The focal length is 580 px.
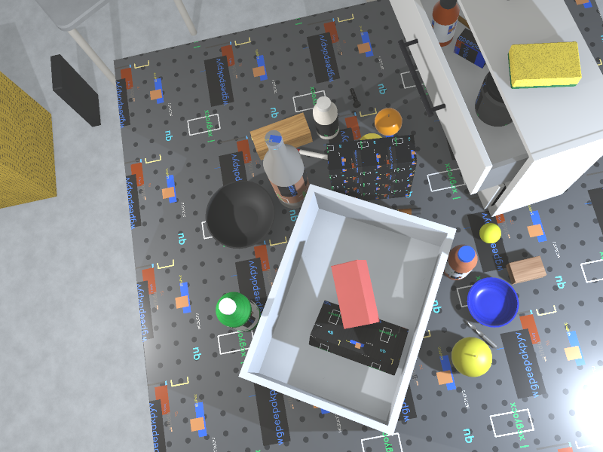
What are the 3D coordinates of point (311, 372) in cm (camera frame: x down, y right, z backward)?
(30.0, 2.1, -117.8)

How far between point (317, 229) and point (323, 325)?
0.223 metres

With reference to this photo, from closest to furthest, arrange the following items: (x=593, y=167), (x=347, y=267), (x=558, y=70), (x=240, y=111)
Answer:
(x=558, y=70) < (x=347, y=267) < (x=593, y=167) < (x=240, y=111)

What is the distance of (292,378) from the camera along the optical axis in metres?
1.180

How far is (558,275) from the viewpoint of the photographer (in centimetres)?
117.7

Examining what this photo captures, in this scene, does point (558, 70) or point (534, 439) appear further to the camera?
point (534, 439)

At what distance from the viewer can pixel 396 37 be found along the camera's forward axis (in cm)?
135.9

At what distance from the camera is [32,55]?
2.452 metres

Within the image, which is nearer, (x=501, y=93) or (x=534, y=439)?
(x=501, y=93)

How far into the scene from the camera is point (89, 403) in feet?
6.702

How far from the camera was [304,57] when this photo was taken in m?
1.371

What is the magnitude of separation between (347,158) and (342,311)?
291mm

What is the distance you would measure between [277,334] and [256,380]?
15.2 cm

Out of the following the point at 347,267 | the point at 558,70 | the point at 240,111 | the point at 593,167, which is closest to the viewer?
the point at 558,70

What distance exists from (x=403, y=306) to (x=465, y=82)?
46.5 cm

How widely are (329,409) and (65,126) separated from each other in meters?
1.809

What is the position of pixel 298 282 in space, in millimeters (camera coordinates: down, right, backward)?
(120, -6, -1230)

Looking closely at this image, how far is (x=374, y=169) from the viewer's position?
1.080 metres

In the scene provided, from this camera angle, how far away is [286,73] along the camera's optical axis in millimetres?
1366

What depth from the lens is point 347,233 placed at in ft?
4.086

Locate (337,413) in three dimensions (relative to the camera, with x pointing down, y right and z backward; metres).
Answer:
(0.339, 0.065, -1.041)

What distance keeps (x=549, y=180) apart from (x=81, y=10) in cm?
160.6

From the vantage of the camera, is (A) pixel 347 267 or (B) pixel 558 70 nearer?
(B) pixel 558 70
